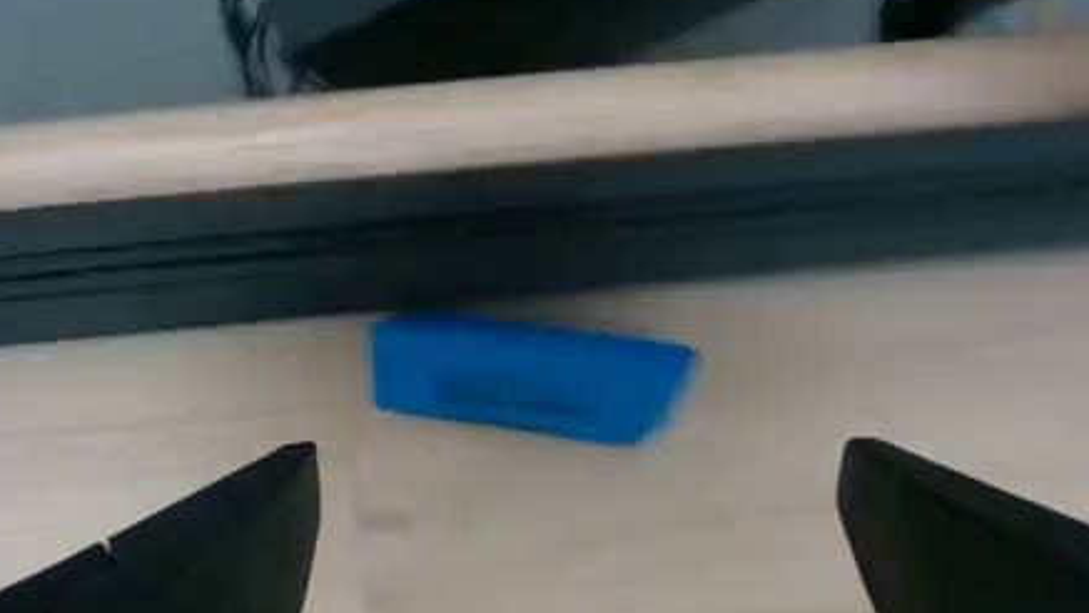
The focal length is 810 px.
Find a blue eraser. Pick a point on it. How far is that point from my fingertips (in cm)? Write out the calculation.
Where the fingertips would meet: pixel (577, 471), depth ≈ 10.9 cm
Blue eraser: pixel (534, 377), depth ≈ 12.8 cm
Ahead = object depth - fingertip depth = 12.8 - 10.9 = 1.9 cm
Right of the fingertips ≈ -0.5 cm
Down from the fingertips ≈ -1.2 cm
Distance = √(ahead² + right² + down²) = √(1.9² + (-0.5)² + (-1.2)²) = 2.3 cm
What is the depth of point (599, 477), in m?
0.14
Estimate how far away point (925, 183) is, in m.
0.12
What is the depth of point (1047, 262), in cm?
14.1
